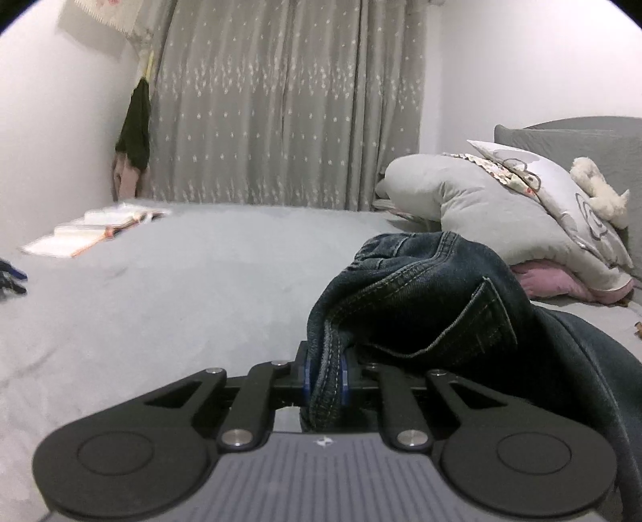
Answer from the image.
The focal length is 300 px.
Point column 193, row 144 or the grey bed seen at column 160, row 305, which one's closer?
the grey bed seen at column 160, row 305
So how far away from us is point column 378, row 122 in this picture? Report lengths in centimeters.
226.8 centimeters
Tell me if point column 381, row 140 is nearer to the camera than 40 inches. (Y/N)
N
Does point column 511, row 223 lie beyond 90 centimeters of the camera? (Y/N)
N
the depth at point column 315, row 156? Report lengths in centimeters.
232.0 centimeters
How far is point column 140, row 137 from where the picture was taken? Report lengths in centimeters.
183.2 centimeters
